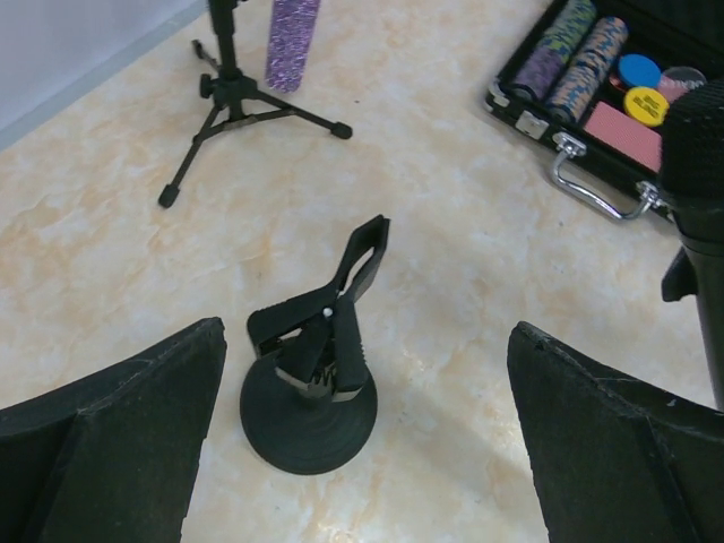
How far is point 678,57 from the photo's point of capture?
0.575 m

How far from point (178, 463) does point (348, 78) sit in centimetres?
49.6

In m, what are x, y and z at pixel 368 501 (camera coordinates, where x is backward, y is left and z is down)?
(-0.377, -0.005, 0.178)

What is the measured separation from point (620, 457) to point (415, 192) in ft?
1.386

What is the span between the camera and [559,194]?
0.513 m

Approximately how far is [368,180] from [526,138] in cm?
18.9

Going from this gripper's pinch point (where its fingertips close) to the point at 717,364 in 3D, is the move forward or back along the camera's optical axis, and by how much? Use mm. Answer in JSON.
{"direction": "forward", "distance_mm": 73}

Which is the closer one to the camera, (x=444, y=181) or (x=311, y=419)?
(x=311, y=419)

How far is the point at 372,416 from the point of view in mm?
396

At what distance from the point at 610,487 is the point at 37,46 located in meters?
0.570

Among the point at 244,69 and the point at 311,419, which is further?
the point at 244,69

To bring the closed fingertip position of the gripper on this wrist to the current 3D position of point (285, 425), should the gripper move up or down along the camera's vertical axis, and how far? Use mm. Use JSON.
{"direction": "down", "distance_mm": 100}

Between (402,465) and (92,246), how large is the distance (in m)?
0.325

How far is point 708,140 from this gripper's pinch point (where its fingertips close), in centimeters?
13.9

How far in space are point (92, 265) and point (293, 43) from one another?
0.863 ft

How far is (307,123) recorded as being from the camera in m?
0.507

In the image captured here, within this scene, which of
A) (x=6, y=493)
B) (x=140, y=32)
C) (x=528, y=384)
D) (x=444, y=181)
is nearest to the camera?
(x=6, y=493)

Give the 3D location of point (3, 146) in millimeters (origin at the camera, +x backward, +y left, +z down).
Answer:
(-462, 343, -120)

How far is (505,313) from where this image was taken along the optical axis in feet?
1.482

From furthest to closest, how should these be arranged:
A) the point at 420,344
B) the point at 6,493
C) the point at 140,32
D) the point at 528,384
1. the point at 140,32
2. the point at 420,344
3. the point at 528,384
4. the point at 6,493

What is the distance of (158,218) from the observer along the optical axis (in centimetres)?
44.5

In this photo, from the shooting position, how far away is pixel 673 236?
51.0cm

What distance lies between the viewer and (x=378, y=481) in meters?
0.383

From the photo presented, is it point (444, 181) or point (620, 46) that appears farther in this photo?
point (620, 46)

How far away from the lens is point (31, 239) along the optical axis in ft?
1.387

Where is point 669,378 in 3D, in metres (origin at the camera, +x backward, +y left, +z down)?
(-0.447, -0.283, 0.099)

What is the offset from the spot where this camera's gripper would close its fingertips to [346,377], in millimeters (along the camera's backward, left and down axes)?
(-37, 5, 21)
